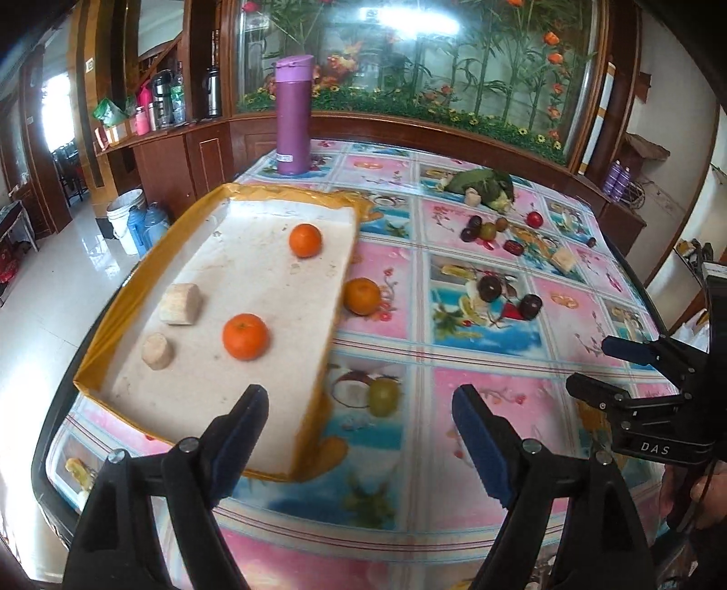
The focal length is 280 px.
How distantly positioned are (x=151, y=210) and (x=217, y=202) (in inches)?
52.56

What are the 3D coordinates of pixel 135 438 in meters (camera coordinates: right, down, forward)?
(-0.168, 0.094, 0.142)

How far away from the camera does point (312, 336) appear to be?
22.2 cm

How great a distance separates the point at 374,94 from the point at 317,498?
142.6 cm

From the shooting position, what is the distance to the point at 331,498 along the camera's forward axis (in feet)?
0.470

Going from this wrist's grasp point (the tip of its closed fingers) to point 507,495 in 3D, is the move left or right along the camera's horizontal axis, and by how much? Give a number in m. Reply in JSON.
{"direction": "right", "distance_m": 0.042}

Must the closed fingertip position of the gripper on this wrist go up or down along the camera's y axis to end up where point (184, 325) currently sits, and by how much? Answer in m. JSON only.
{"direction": "up", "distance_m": 0.023}

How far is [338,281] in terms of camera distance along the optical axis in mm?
265

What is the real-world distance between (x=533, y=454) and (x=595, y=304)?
368mm

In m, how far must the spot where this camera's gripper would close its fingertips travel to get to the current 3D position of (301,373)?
0.081

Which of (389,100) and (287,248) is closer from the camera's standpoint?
(287,248)

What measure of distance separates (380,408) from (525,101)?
60.80 inches

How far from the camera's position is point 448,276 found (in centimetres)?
29.0

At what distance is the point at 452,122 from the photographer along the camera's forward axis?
102.3cm

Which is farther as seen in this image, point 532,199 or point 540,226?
point 532,199

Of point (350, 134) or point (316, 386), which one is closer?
point (316, 386)

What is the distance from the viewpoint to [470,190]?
0.420m

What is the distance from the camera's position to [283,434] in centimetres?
16.8

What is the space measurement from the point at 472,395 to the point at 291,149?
0.463 metres

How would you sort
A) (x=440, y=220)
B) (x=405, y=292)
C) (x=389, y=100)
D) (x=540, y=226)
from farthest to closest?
1. (x=389, y=100)
2. (x=540, y=226)
3. (x=440, y=220)
4. (x=405, y=292)

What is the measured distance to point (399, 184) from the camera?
442 mm

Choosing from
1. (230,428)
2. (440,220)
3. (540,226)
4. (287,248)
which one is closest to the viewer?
(230,428)

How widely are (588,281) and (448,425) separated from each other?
1.170 feet

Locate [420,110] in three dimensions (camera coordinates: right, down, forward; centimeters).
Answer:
(28.6, -93.3, 101.9)

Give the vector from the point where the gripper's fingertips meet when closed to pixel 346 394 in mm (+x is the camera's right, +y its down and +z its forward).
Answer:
(-9, 24, 64)

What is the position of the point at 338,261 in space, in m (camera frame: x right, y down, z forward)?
(-0.021, -0.053, 0.284)

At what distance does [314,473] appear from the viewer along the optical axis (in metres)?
0.154
